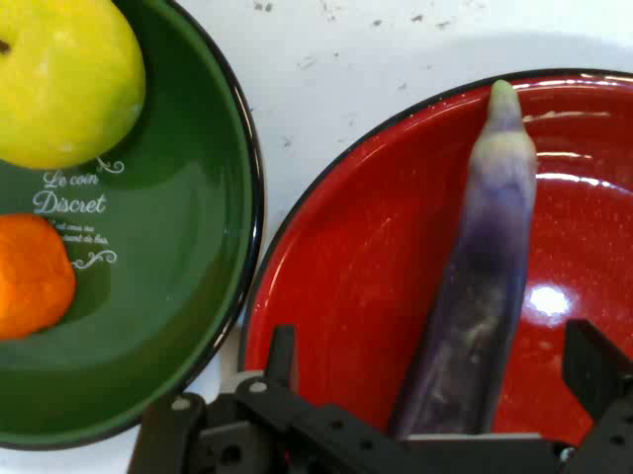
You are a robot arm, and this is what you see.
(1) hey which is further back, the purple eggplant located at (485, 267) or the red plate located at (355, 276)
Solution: red plate
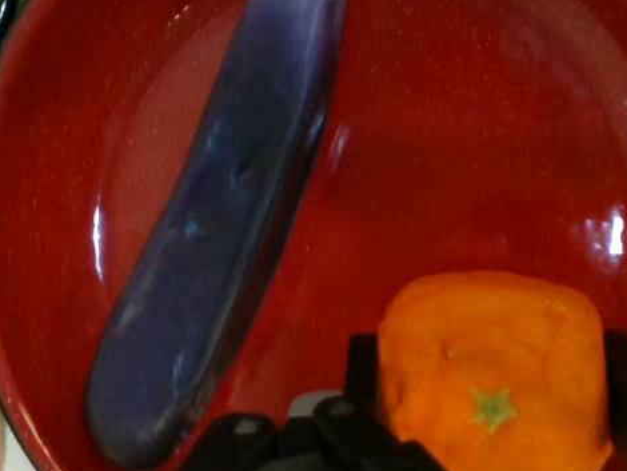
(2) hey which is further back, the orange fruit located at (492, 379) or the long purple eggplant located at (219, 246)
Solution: long purple eggplant
